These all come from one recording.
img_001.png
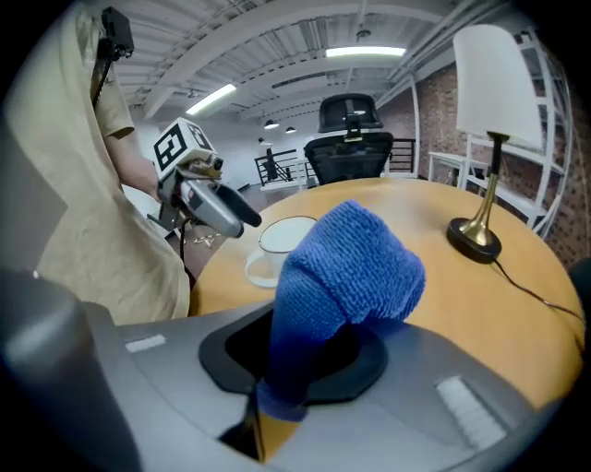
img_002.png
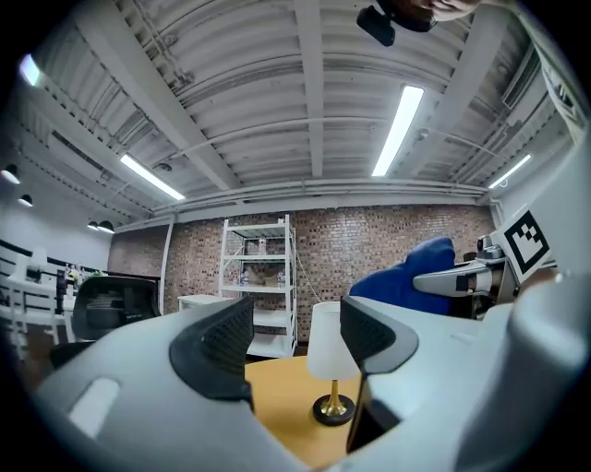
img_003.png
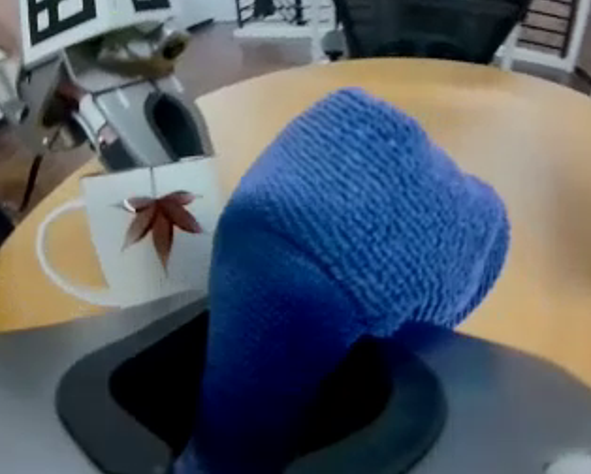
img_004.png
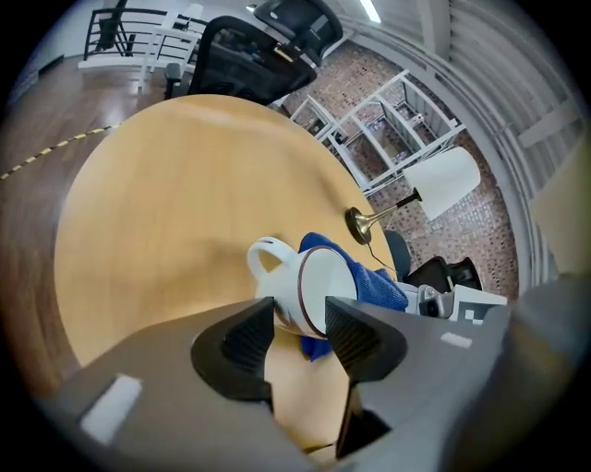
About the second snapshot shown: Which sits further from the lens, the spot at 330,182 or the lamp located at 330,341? spot at 330,182
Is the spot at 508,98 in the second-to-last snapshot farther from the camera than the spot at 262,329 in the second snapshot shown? no
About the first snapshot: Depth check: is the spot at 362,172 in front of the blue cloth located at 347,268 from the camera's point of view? no
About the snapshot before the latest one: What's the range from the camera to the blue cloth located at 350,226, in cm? 6.4
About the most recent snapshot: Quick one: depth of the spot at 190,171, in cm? 15.7
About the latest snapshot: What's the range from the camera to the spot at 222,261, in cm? 14.4
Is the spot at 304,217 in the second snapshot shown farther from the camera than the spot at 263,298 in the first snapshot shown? yes
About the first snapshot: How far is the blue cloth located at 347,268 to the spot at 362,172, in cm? 95.4
